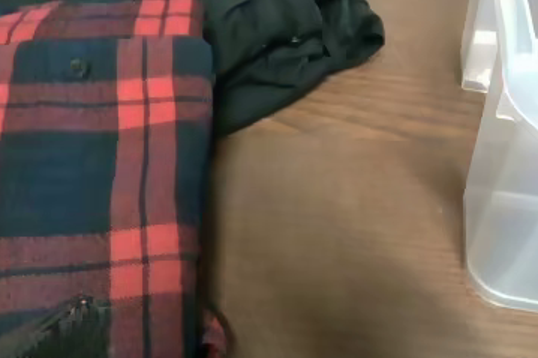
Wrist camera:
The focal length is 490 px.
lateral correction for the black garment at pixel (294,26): left
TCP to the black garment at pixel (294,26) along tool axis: 10.6in
